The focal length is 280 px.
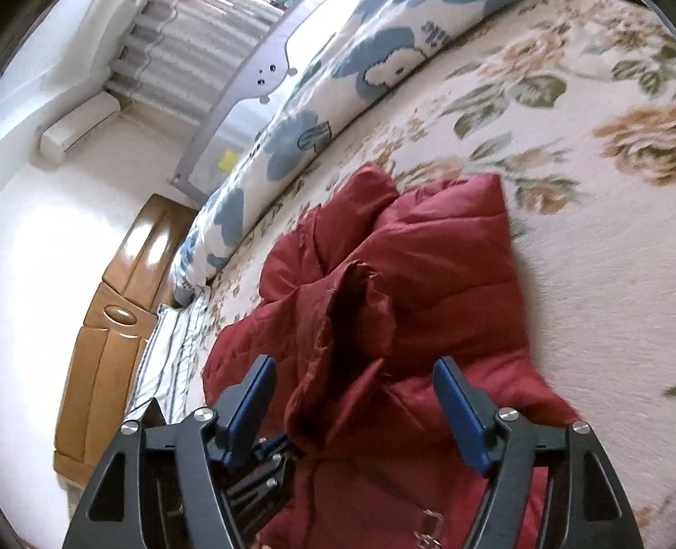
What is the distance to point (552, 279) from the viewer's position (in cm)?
14.9

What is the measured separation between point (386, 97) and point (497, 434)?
2.124 ft

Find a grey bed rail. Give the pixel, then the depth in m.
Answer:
[265, 74], 1.046 m

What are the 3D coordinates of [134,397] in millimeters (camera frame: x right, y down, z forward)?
(-874, 505, 854)

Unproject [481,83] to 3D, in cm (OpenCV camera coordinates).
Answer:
(20.3, -28.3, 29.5)

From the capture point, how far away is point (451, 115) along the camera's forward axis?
0.317 m

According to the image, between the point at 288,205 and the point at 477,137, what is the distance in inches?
19.95

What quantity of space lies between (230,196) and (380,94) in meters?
0.554

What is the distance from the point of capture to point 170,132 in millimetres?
1672

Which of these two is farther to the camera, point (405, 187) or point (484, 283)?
point (405, 187)

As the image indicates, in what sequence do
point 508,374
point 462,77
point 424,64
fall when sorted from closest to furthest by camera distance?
point 508,374
point 462,77
point 424,64

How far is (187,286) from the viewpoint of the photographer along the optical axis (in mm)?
1090

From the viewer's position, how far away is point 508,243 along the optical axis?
15.5cm

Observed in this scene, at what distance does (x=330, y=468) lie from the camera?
184 millimetres

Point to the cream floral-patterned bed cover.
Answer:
(593, 257)

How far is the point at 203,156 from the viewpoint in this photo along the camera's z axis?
4.538 feet

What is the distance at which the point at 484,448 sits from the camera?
0.061m

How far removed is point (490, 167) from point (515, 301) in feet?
0.534

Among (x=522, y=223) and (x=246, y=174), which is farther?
(x=246, y=174)
